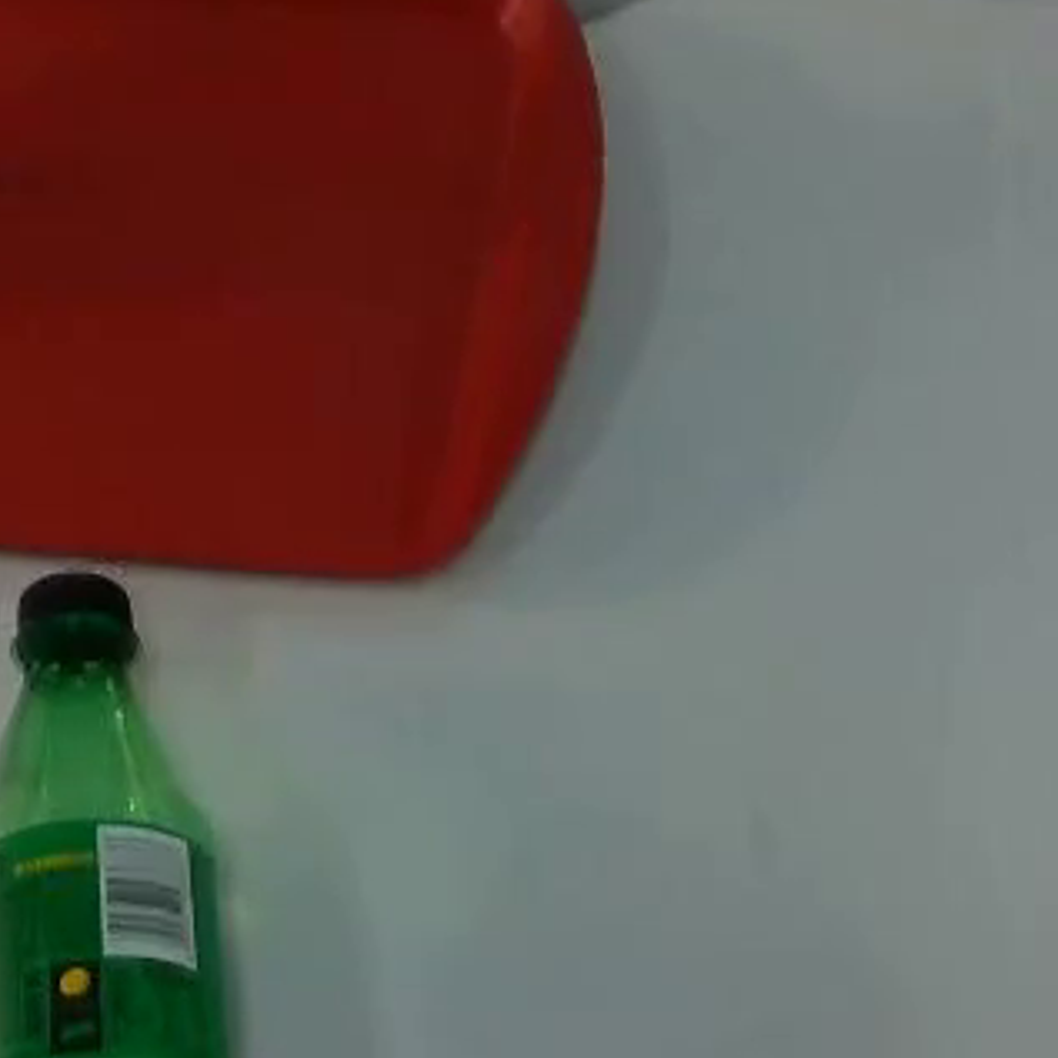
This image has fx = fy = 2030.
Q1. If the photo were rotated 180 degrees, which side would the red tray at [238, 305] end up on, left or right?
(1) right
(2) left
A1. 1

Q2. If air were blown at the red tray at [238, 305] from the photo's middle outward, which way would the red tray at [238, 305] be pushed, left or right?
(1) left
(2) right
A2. 1

